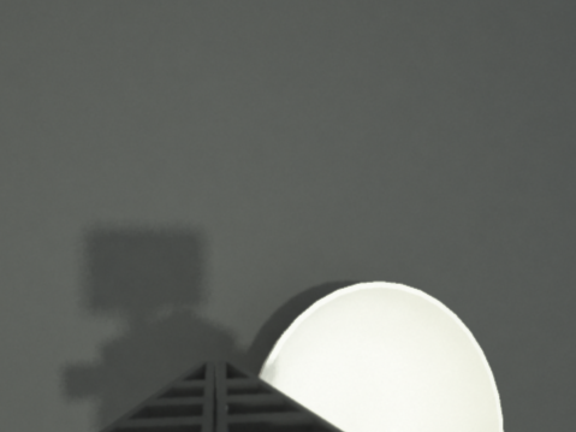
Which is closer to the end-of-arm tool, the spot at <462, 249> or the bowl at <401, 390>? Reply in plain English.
That's the bowl.
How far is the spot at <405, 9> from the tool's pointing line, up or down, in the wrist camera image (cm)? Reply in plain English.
Jog 11.7 centimetres up.
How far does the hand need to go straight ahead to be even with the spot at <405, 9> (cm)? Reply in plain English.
30.8 centimetres from the fingertips.
